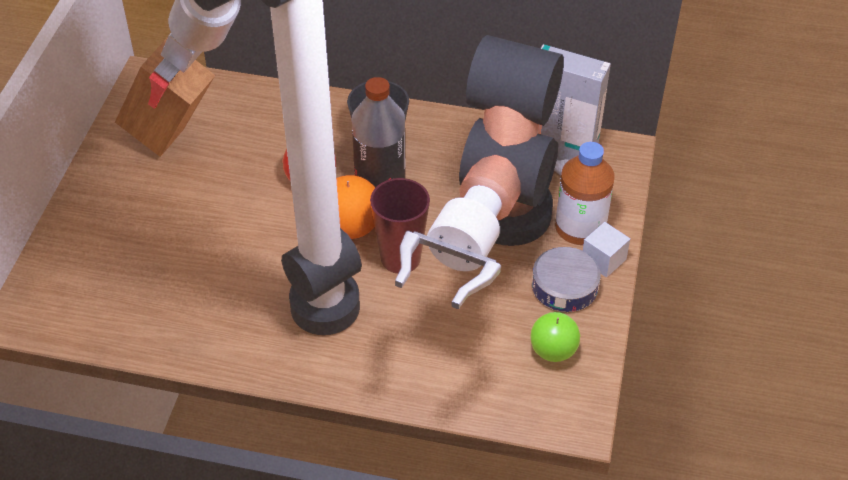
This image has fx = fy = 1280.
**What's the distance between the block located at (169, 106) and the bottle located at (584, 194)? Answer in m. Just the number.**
0.55

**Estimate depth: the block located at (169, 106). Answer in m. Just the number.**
1.66

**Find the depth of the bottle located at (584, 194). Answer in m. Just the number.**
1.61

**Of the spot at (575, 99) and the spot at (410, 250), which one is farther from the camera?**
spot at (575, 99)

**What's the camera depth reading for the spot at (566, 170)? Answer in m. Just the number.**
1.63

